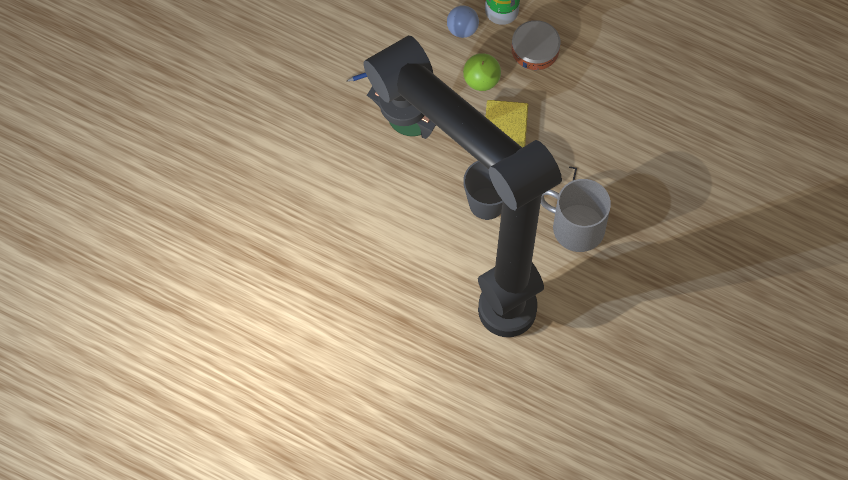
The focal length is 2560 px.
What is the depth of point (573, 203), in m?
4.383
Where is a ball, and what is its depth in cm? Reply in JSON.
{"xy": [462, 21], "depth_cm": 447.2}
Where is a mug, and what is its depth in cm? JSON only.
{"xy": [579, 214], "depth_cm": 438.5}
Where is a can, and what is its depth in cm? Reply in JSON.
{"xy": [535, 45], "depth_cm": 447.7}
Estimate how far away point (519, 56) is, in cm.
447.2
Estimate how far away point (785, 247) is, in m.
4.372
